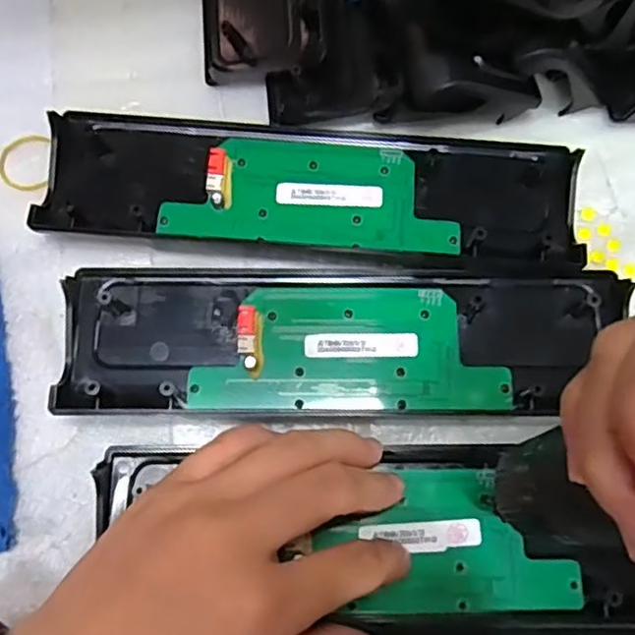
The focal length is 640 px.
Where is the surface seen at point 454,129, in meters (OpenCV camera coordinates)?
(0.069, -0.094, 0.321)

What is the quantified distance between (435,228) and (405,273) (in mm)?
25

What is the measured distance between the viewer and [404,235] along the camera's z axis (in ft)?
0.969

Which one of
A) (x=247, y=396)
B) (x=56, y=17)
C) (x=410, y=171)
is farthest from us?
(x=56, y=17)

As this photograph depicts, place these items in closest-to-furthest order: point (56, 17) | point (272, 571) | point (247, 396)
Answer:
point (272, 571), point (247, 396), point (56, 17)

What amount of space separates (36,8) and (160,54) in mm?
72

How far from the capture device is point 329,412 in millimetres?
275

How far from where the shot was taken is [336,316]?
0.285 m

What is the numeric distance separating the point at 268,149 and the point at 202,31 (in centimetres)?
7.9

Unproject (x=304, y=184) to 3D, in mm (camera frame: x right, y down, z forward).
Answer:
(-6, -63, 301)

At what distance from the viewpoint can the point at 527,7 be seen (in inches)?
10.67

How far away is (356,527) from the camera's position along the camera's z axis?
0.260 m

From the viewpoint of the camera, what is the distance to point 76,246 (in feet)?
0.988

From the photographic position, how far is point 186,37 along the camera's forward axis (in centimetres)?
33.1

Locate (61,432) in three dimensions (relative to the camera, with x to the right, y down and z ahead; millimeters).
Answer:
(-111, 50, 278)

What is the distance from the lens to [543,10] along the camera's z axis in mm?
271

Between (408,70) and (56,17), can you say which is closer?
(408,70)

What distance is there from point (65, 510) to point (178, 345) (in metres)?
0.083

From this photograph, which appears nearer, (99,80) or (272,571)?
(272,571)

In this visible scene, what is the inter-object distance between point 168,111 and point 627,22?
0.218 metres

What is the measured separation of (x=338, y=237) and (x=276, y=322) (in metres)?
0.049

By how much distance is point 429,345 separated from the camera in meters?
0.281

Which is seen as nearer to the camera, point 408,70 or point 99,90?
point 408,70
